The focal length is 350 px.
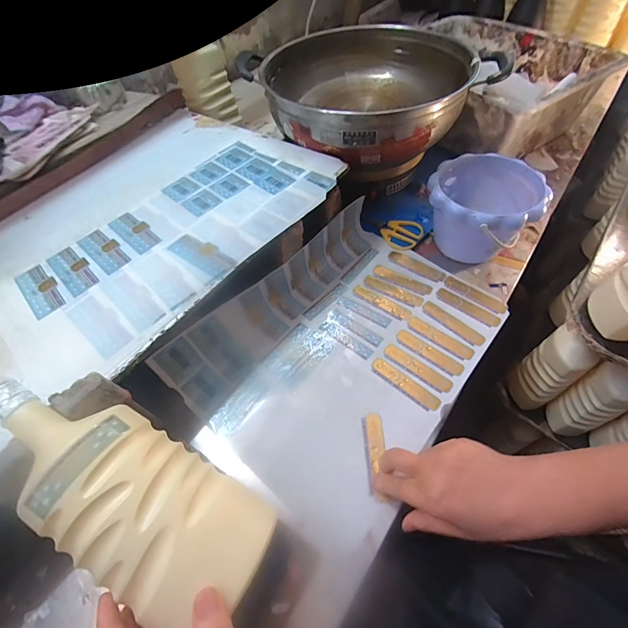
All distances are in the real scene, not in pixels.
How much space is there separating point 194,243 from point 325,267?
21.1cm

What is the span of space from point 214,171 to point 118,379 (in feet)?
1.11

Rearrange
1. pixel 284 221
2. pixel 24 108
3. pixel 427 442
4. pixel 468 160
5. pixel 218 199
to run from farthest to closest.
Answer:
1. pixel 24 108
2. pixel 468 160
3. pixel 218 199
4. pixel 284 221
5. pixel 427 442

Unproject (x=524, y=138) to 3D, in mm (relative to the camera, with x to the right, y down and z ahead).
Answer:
(387, -323, 637)

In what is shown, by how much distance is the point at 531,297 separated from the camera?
45.48 inches

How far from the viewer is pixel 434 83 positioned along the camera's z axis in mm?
610

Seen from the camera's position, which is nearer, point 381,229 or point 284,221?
point 284,221

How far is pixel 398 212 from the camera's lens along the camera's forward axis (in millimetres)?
626

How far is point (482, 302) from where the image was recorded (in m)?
0.51

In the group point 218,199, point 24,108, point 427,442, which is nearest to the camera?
point 427,442

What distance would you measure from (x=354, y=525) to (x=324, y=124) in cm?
50.4

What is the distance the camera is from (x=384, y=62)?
643mm

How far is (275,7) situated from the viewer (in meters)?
1.01

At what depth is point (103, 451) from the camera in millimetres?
264

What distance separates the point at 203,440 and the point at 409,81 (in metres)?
0.68

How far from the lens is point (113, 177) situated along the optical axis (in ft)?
1.80

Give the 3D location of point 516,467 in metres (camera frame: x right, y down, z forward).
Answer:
(0.178, 0.135, 0.306)

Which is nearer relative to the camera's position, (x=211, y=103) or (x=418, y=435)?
(x=418, y=435)

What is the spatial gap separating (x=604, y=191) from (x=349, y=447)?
1015 millimetres

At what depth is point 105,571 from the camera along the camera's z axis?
0.24 m

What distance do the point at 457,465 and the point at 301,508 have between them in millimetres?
172

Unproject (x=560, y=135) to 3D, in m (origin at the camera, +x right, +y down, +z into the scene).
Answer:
(0.535, -0.386, 0.751)

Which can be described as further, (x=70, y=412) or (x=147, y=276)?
(x=147, y=276)
